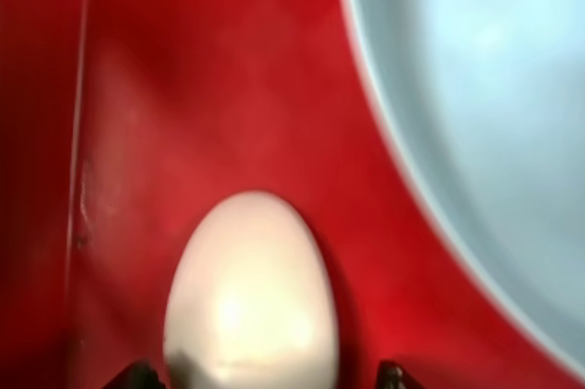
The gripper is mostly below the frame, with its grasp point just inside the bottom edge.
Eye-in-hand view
Query: Is the spoon bowl at 248,304 inside 3.8 cm of the manipulator's finger tips?
Result: yes
Query: lateral offset of the light blue plate at 543,167 from the gripper fingers? (in cm) Use signs: + is right.
Result: 5
Query: please estimate depth for the light blue plate at 543,167
(in cm)
Result: 9
Query: Self-check: in my camera frame, up or down to aim at the light blue plate at 543,167?
Result: up
